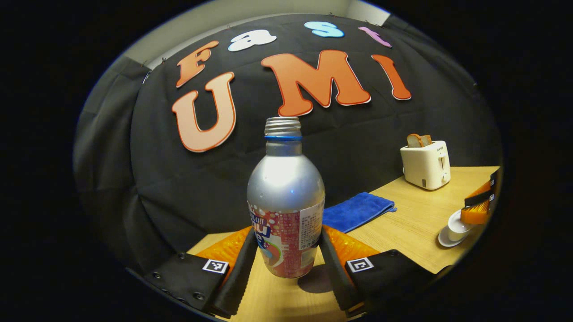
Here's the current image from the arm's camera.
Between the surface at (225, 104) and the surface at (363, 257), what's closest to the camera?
The surface at (363, 257) is nearer.

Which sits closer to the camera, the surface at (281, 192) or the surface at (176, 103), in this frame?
The surface at (281, 192) is closer.

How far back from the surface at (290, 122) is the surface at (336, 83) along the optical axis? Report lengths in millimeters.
That's about 320 millimeters.

